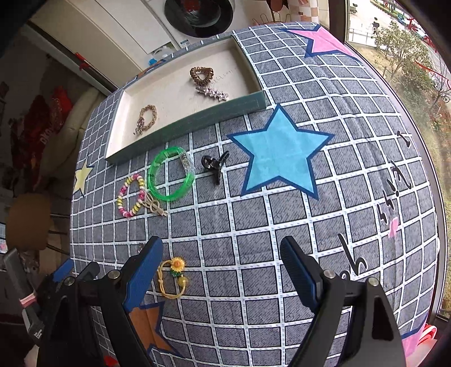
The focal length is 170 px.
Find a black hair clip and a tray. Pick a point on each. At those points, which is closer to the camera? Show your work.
Black hair clip: pixel (210, 163), depth ≈ 21.1 cm
Tray: pixel (183, 110), depth ≈ 26.4 cm
Compare the depths: 21.1 < 26.4
Answer: black hair clip
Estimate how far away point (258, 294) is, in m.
0.168
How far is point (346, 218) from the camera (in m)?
0.153
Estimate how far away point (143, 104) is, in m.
0.317
